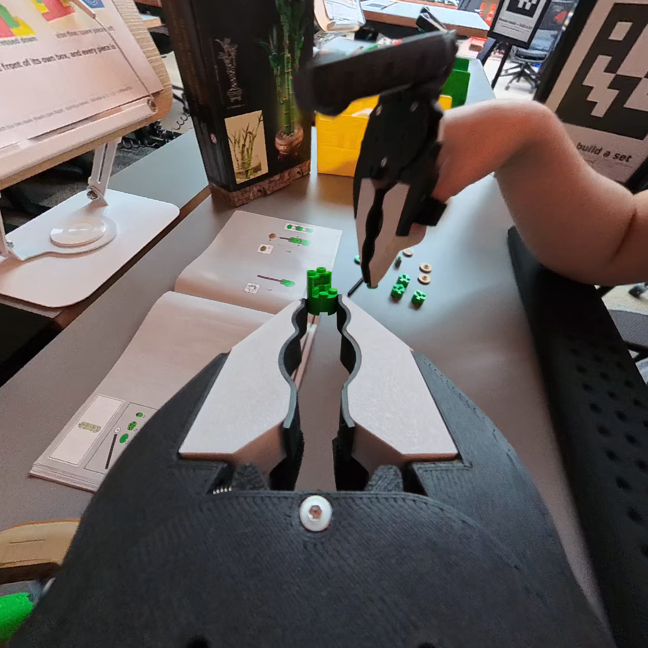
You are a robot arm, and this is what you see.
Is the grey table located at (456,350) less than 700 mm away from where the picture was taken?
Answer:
Yep.
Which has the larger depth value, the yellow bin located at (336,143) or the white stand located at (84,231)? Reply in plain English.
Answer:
Probably the yellow bin.
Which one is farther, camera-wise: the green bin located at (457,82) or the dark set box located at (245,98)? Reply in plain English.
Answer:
Farther: the green bin
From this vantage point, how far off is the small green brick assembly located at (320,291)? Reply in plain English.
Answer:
Looks like 137 mm.
